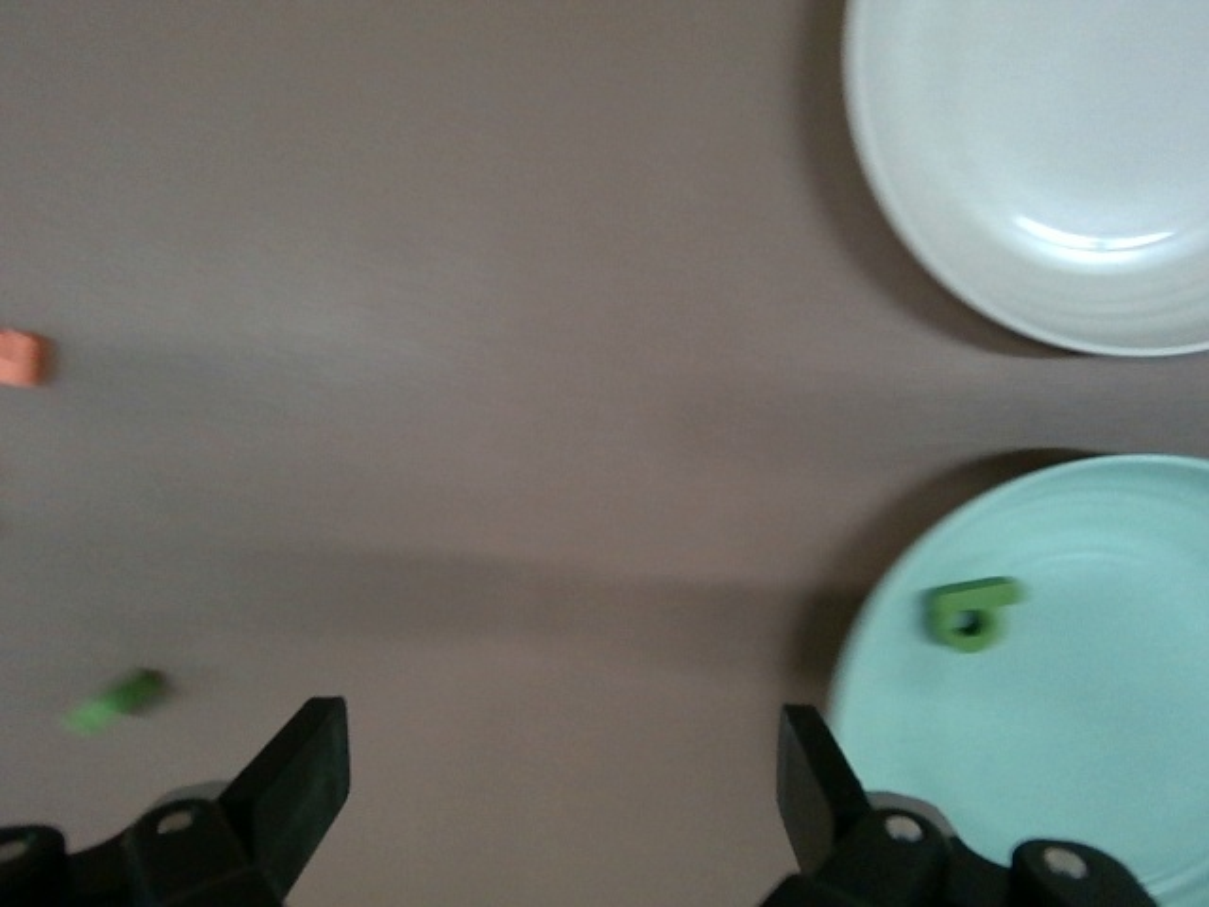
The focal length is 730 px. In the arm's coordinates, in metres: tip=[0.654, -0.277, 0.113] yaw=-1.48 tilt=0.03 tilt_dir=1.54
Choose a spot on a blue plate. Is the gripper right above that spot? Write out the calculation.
Blue plate: at (1064, 732)
Going straight down, the gripper lands at: (593, 599)
Error right in the image: about 0.177 m
Error up in the image: about -0.052 m
Image right, in the arm's axes = (cos(yaw), sin(yaw)) = (cos(-1.48), sin(-1.48)) = (0.091, -0.996)
Image up, in the arm's axes = (-sin(yaw), cos(yaw)) = (0.996, 0.091)
Move = error right * image right + error up * image up = 0.177 * (0.091, -0.996) + (-0.052) * (0.996, 0.091) = (-0.036, -0.181) m
New position = tip + move = (0.654, -0.277) + (-0.036, -0.181) = (0.618, -0.458) m
Length of the move = sqrt((-0.036)^2 + (-0.181)^2) = 0.185 m
Lined up (within 0.02 m)? 0.185 >= 0.02, so no
